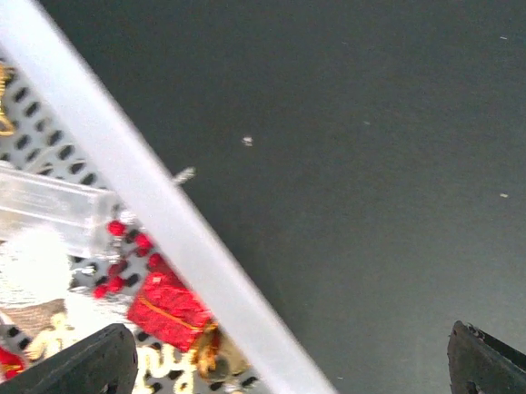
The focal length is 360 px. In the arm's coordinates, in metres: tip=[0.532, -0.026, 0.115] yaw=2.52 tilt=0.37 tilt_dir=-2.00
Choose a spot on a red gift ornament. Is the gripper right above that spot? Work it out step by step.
Red gift ornament: pixel (11, 363)
Where the gripper would land: (309, 265)
Gap right in the image ≈ -0.164 m
Gap up in the image ≈ -0.055 m
Image right, in the arm's axes = (cos(yaw), sin(yaw)) = (cos(2.52), sin(2.52)) = (-0.813, 0.582)
Image up, in the arm's axes = (-sin(yaw), cos(yaw)) = (-0.582, -0.813)
Move = gap right * image right + gap up * image up = -0.164 * (-0.813, 0.582) + (-0.055) * (-0.582, -0.813) = (0.165, -0.051) m
Target = tip + move = (0.532, -0.026) + (0.165, -0.051) = (0.697, -0.077) m
Distance to move = sqrt(0.165^2 + (-0.051)^2) = 0.173 m
Lined up (within 0.02 m)? 0.173 >= 0.02, so no
